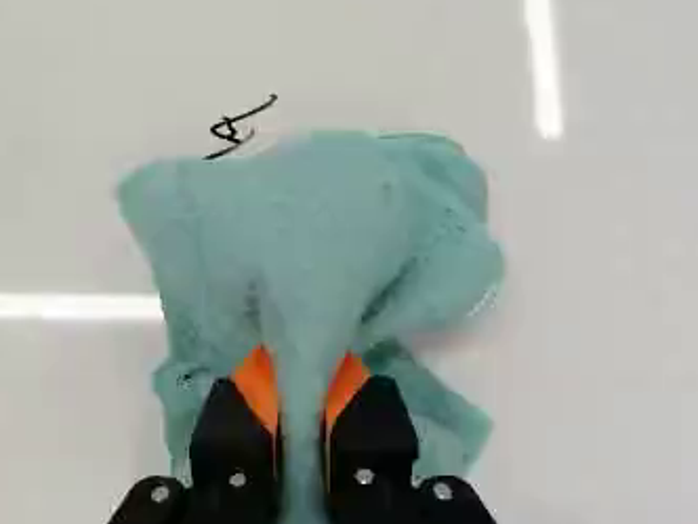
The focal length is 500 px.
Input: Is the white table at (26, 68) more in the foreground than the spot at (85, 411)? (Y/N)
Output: N
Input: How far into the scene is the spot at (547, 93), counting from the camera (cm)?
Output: Approximately 30.2 centimetres
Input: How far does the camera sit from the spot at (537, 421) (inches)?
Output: Approximately 9.9 inches
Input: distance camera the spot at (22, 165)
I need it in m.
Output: Approximately 0.263 metres
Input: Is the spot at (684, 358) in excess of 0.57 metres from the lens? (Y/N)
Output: N
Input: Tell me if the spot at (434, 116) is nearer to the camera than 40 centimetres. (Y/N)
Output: Y
